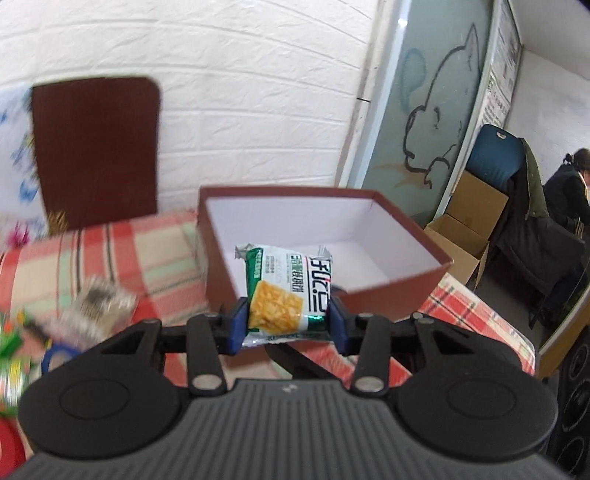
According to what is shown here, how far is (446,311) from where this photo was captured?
36.7 centimetres

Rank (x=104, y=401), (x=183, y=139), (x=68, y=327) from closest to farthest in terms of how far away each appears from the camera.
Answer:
(x=104, y=401)
(x=68, y=327)
(x=183, y=139)

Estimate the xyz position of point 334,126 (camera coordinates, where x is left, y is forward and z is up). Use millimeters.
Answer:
(-116, 633, 276)

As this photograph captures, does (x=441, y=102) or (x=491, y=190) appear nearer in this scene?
(x=441, y=102)

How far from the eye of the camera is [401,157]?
86.4 centimetres

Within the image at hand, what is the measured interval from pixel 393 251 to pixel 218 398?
1.289 feet

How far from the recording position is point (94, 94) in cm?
27.8

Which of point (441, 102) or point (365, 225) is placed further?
point (441, 102)

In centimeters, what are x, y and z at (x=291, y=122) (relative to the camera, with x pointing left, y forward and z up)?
(-0.9, 55.3, 24.6)

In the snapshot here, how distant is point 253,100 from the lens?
47.1 centimetres

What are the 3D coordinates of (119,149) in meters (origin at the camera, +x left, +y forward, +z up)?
(0.254, 0.346, 0.134)

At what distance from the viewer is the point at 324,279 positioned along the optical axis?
0.483ft

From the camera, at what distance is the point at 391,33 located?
522mm

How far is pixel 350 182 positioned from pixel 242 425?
75.1 cm

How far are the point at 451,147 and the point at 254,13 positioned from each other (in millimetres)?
1147

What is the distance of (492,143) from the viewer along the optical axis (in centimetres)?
109.6

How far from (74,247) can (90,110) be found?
19.7cm

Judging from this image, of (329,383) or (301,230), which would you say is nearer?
(329,383)

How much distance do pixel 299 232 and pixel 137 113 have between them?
31.1 cm

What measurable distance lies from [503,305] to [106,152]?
1853 millimetres

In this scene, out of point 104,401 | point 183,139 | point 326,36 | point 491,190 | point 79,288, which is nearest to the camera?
point 104,401

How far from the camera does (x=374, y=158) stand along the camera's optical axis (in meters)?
0.765

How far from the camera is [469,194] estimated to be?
4.111 ft
